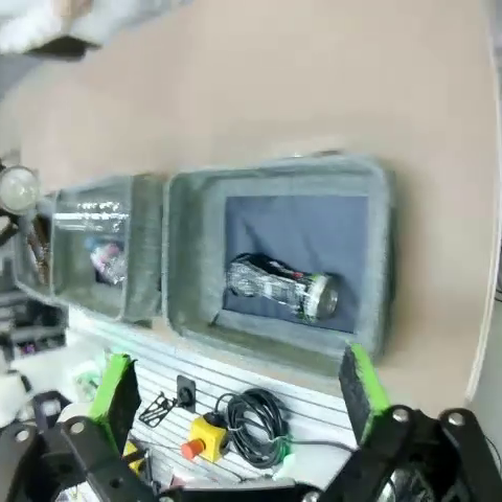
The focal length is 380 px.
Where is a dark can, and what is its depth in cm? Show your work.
Position in the image: (282, 286)
Opposite edges: (227, 271), (337, 303)
Size in pixels = sqrt((337 - 227)**2 + (303 - 271)**2) = 115 px
Actual size ~ 14.3 cm
Distance = focal length * actual size / size in pixels = 380 * 14.3 / 115 = 47.3 cm
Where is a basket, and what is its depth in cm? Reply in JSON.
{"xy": [191, 251], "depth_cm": 54.0}
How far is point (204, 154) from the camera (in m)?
0.561
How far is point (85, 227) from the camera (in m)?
0.663
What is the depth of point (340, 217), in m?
0.423
